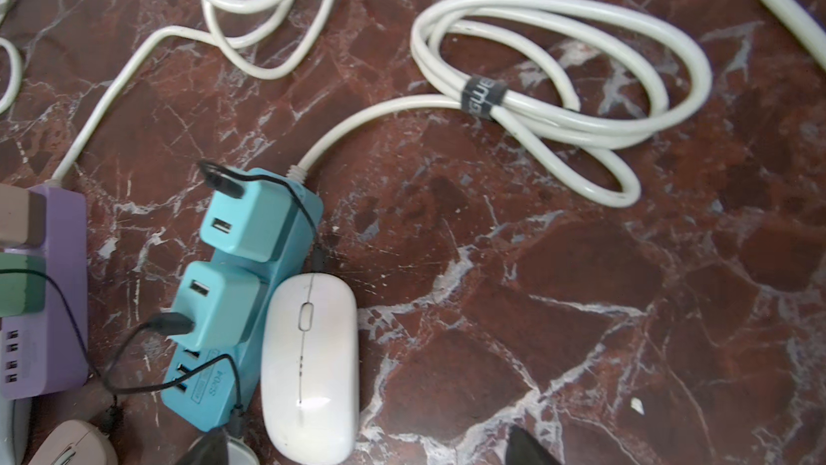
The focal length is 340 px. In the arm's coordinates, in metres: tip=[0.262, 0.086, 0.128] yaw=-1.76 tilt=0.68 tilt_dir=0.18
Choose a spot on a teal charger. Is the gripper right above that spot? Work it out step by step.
Teal charger: at (217, 301)
Spot straight below the gripper: (420, 369)
Gap right in the image ≈ -0.095 m
Gap up in the image ≈ 0.037 m
Image right, in the arm's axes = (cos(yaw), sin(yaw)) = (cos(-1.76), sin(-1.76)) = (-0.188, -0.982)
Image up, in the arm's axes = (-sin(yaw), cos(yaw)) = (0.982, -0.188)
Move = gap right × image right + gap up × image up = -0.095 × (-0.188, -0.982) + 0.037 × (0.982, -0.188) = (0.054, 0.086) m
Goal = tip + move = (0.262, 0.086) + (0.054, 0.086) = (0.316, 0.172) m
Distance to move = √(0.054² + 0.086²) = 0.102 m
Lined up (within 0.02 m)? 0.102 ≥ 0.02, so no
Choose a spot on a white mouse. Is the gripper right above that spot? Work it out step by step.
White mouse: at (311, 368)
Spot straight below the gripper: (420, 369)
Gap right in the image ≈ -0.058 m
Gap up in the image ≈ 0.002 m
Image right, in the arm's axes = (cos(yaw), sin(yaw)) = (cos(-1.76), sin(-1.76)) = (-0.188, -0.982)
Image up, in the arm's axes = (-sin(yaw), cos(yaw)) = (0.982, -0.188)
Move = gap right × image right + gap up × image up = -0.058 × (-0.188, -0.982) + 0.002 × (0.982, -0.188) = (0.013, 0.057) m
Goal = tip + move = (0.262, 0.086) + (0.013, 0.057) = (0.275, 0.143) m
Distance to move = √(0.013² + 0.057²) = 0.058 m
Lined up (within 0.02 m)? 0.058 ≥ 0.02, so no
